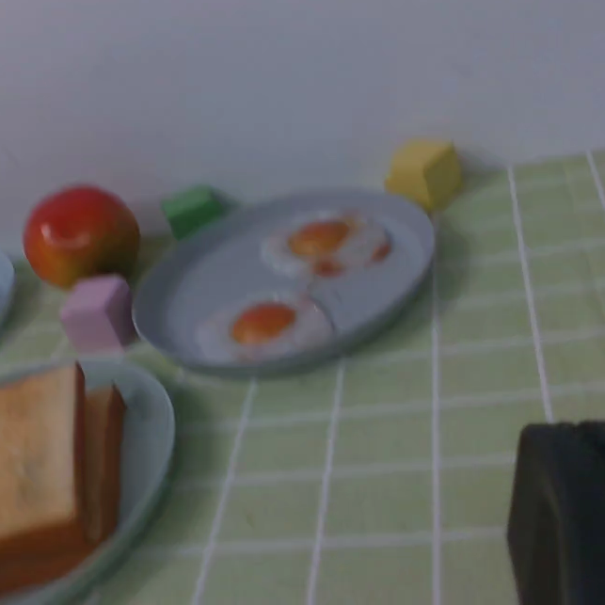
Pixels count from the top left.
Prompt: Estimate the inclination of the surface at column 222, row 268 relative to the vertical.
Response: 87 degrees

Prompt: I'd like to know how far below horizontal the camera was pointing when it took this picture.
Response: 32 degrees

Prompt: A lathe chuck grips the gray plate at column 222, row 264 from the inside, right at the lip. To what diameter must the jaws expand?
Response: 17.3 centimeters

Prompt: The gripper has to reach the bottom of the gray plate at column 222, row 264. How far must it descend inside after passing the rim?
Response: 1.5 centimeters

